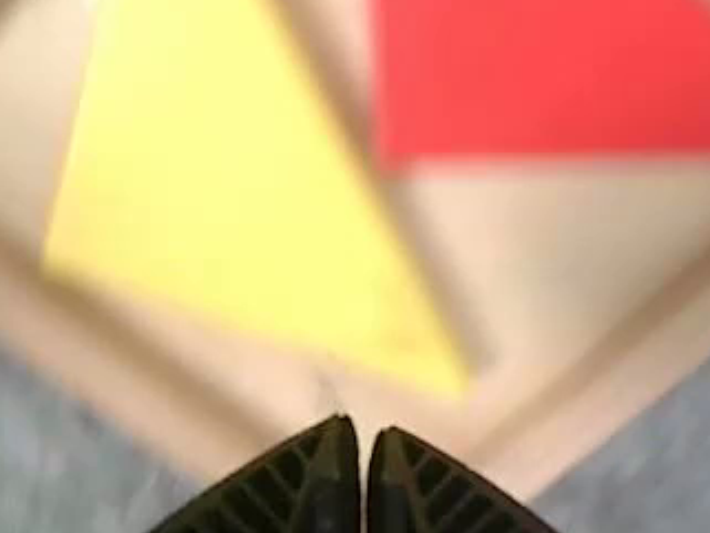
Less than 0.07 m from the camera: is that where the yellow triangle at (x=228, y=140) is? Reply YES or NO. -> NO.
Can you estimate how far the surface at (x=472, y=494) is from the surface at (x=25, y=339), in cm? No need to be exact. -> 9 cm.
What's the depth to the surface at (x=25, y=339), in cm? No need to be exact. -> 17 cm.
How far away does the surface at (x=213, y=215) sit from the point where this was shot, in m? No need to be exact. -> 0.16 m.
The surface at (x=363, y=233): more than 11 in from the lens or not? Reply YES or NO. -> NO.
